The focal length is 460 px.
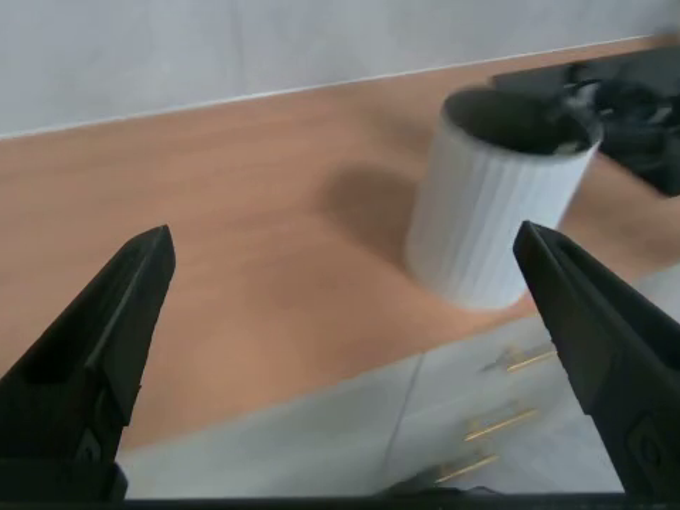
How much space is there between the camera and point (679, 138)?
0.874 meters

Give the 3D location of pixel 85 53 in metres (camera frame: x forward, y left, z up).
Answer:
(0.704, 0.406, 0.323)

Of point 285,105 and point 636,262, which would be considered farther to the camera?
point 285,105

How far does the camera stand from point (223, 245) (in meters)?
0.584

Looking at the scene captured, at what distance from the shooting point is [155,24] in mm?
721

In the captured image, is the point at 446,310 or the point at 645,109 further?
the point at 645,109

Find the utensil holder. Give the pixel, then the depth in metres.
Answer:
(499, 199), 0.432 metres

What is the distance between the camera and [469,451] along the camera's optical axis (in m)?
1.097

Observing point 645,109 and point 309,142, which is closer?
point 309,142

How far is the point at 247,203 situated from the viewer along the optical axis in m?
0.648

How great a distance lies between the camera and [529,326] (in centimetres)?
64.0

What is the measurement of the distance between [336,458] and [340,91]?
2.204ft

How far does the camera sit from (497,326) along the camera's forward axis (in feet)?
1.748

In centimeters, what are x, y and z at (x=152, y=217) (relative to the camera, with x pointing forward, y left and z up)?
(60.5, 25.4, 5.1)

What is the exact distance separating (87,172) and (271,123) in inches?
12.30

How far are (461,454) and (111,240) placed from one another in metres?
0.921

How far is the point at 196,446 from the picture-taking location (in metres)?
0.443

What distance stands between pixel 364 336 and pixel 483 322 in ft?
0.464
